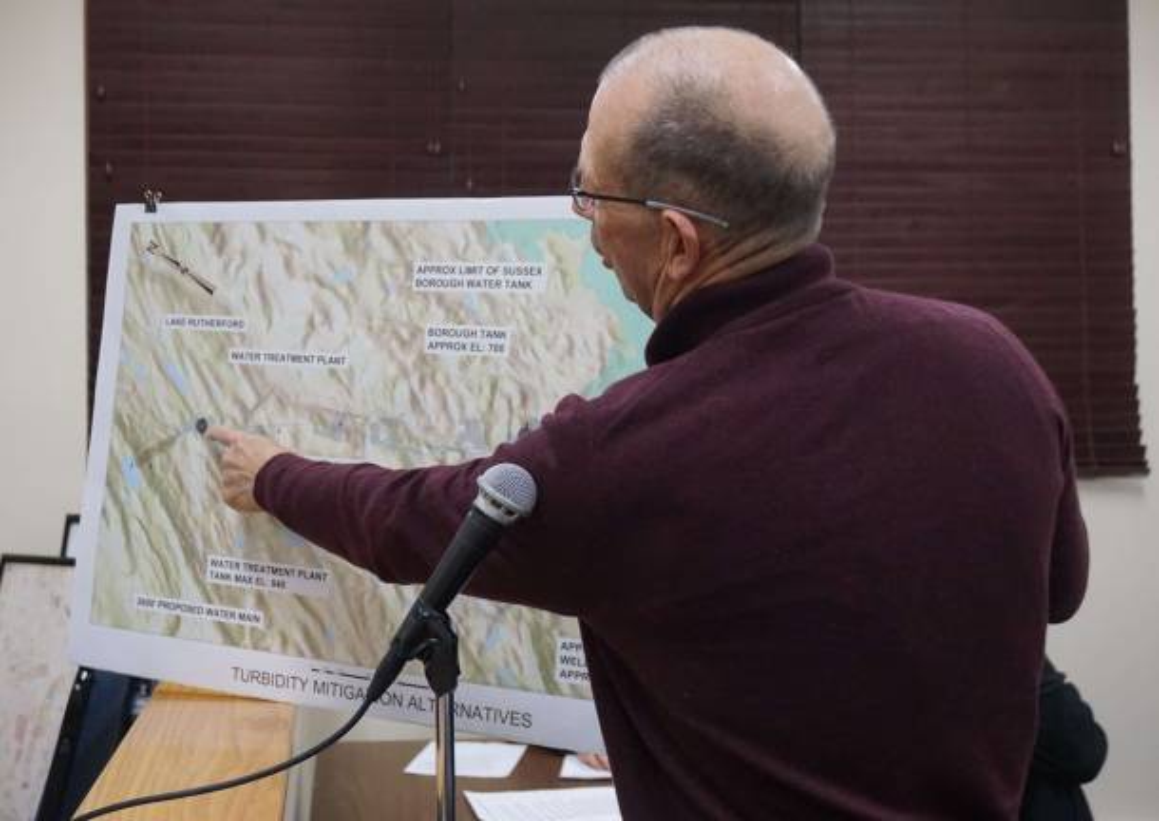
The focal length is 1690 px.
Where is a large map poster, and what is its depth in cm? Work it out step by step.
Location: (329, 392)
Opposite edges: (164, 677), (489, 204)
Span in pixels = sqrt((489 - 164)^2 + (677 - 204)^2) = 574 px
Real span ≈ 63.8 cm
Distance from the camera = focal length * real span / span in pixels = 1690 * 63.8 / 574 = 187.8 cm
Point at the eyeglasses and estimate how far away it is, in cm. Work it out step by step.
Location: (591, 198)
Opposite edges: (569, 192), (726, 221)
Span in pixels = sqrt((726 - 569)^2 + (221 - 192)^2) = 160 px
Real span ≈ 13.7 cm
Distance from the camera = focal length * real span / span in pixels = 1690 * 13.7 / 160 = 144.7 cm
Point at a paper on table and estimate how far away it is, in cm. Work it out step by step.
Location: (472, 759)
Opposite edges: (407, 764), (525, 751)
Span in pixels = sqrt((525 - 407)^2 + (764 - 751)^2) = 119 px
Real span ≈ 17.0 cm
Distance from the camera = focal length * real span / span in pixels = 1690 * 17.0 / 119 = 241.4 cm
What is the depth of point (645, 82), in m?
1.35
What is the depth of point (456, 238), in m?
1.85
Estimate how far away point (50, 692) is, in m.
2.88
